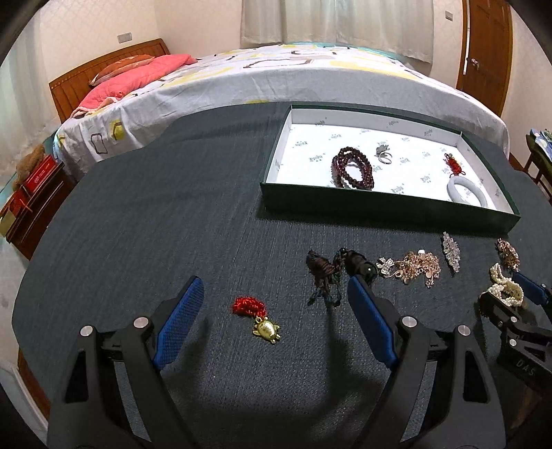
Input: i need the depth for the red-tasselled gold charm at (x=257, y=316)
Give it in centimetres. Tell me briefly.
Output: Approximately 13.7 cm.
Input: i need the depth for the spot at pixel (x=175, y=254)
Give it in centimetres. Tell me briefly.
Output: Approximately 18.2 cm.
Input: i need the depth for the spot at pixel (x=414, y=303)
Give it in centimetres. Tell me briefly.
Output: Approximately 13.3 cm.
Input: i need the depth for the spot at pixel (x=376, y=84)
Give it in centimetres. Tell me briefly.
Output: Approximately 39.6 cm.
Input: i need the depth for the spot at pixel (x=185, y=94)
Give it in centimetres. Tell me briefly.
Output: Approximately 49.4 cm.
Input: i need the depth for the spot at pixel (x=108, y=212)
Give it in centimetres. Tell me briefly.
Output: Approximately 23.4 cm.
